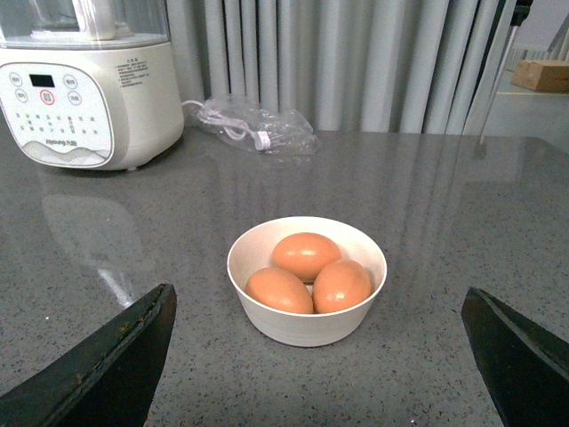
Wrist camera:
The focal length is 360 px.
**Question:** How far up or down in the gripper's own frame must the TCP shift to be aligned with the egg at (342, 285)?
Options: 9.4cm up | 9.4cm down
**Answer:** 9.4cm down

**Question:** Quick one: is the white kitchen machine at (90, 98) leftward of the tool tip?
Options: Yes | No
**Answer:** Yes

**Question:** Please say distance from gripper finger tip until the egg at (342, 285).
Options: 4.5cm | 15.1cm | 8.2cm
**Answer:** 15.1cm

